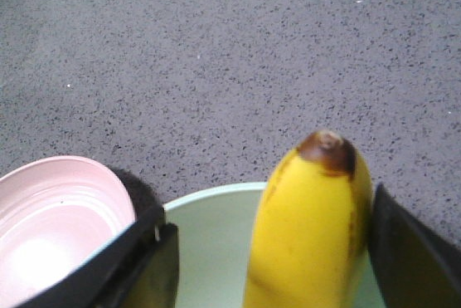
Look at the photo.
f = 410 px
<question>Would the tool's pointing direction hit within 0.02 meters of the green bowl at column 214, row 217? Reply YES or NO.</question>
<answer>NO</answer>
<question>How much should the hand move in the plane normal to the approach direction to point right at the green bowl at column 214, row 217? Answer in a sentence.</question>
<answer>The gripper should go 0.025 meters to the left and 0.034 meters down.</answer>
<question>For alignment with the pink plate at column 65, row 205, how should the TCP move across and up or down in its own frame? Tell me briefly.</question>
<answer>Move 0.158 meters to the left and 0.102 meters down.</answer>
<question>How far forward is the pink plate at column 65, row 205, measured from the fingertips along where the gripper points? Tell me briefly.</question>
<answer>It's 0.177 meters.</answer>
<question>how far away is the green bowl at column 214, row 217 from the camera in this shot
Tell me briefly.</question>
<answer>It's about 0.183 meters away.</answer>
